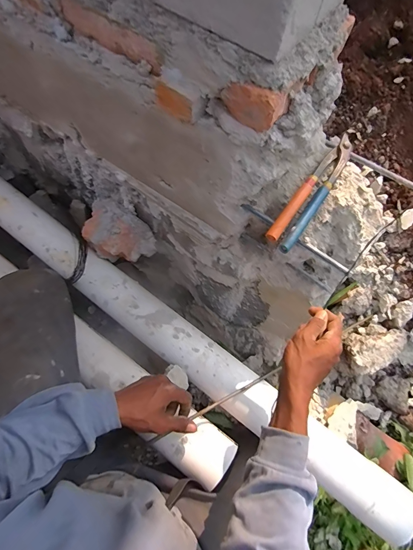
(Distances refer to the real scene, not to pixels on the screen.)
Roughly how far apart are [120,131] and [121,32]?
14.6 cm

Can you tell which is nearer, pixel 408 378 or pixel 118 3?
pixel 118 3

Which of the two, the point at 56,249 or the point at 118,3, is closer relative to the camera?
the point at 118,3

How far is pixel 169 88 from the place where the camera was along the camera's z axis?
334 millimetres

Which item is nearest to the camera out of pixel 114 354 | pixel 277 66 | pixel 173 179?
pixel 277 66

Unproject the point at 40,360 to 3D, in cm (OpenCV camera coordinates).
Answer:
(-23.7, 12.1, 45.7)

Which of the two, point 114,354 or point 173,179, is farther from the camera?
point 114,354

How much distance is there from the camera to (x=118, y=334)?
2.873ft

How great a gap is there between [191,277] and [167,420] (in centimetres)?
33.7

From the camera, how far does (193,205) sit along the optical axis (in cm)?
51.8

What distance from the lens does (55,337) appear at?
0.474 metres

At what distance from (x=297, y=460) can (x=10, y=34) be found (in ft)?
2.311

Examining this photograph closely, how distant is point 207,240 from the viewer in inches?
21.36

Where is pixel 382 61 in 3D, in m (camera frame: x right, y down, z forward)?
(0.477, -0.581, 0.819)

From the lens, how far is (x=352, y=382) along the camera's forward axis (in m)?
0.795

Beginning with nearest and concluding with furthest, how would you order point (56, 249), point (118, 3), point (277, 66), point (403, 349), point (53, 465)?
point (277, 66), point (118, 3), point (53, 465), point (56, 249), point (403, 349)

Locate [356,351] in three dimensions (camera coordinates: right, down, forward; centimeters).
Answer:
(33.7, 17.2, 70.0)

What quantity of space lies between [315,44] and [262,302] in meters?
0.448

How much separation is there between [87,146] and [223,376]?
0.495m

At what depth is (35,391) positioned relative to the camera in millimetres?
448

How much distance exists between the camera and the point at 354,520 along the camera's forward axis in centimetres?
66.9

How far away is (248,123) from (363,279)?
55.7 cm

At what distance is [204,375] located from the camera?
58.3cm
